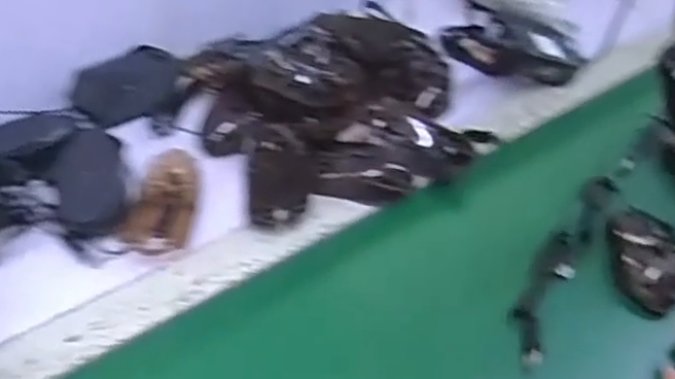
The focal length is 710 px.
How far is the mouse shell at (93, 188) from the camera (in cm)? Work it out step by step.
Edge pixels: (89, 129), (89, 235)
Physical span ≈ 9.7 cm
Apparent span = 235 - 129 = 106 px
Depth = focal length × physical span / apparent span = 710 × 9.7 / 106 = 65.0 cm
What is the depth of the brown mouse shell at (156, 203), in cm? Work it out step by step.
Edge pixels: (190, 154), (144, 254)
Physical span ≈ 9.8 cm
Apparent span = √((190 - 144)² + (254 - 154)²) = 110 px
Depth = focal length × physical span / apparent span = 710 × 9.8 / 110 = 63.3 cm
